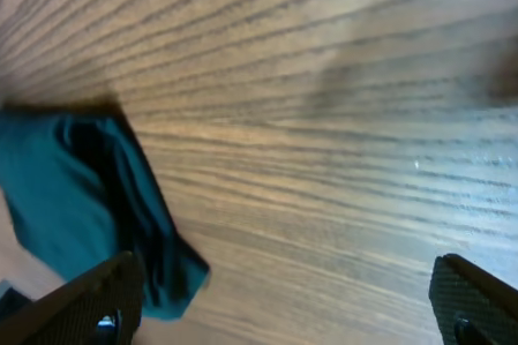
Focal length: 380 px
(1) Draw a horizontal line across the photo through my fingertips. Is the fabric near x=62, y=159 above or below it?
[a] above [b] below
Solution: [a] above
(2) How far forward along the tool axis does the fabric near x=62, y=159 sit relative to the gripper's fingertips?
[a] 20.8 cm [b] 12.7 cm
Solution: [b] 12.7 cm
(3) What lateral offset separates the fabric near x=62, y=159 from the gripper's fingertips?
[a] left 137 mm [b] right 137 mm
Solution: [a] left 137 mm
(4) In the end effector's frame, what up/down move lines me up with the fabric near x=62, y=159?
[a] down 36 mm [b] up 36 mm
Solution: [a] down 36 mm
